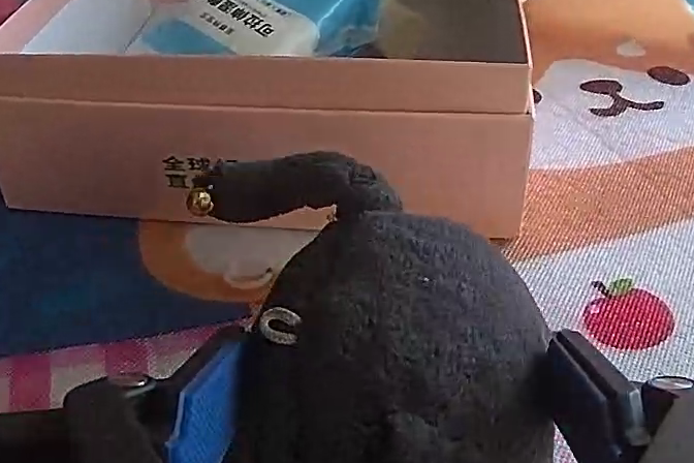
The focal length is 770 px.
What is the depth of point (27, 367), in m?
0.213
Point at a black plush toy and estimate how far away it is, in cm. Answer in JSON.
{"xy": [397, 429], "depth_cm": 10.6}
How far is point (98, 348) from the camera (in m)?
0.223
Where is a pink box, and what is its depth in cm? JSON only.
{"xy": [104, 130], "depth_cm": 25.3}
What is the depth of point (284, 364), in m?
0.113
